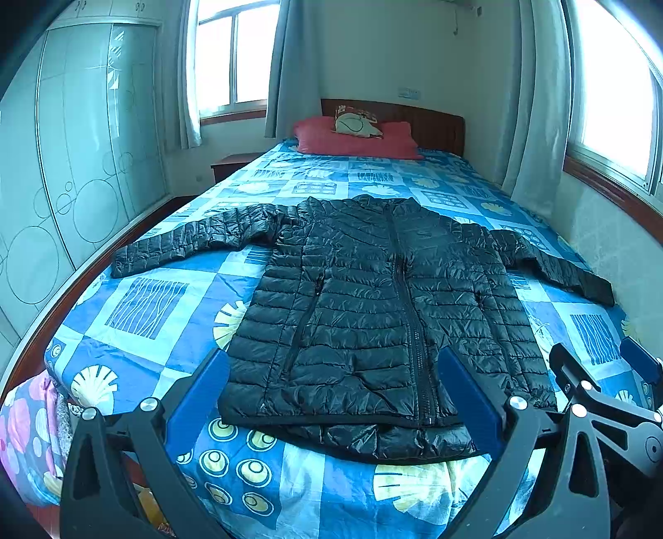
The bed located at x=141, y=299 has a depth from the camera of 38 centimetres.
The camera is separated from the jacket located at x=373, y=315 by 38 centimetres.
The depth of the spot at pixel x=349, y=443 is 22 centimetres.
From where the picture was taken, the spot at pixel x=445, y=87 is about 144 centimetres away.
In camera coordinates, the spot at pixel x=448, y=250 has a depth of 54 centimetres.
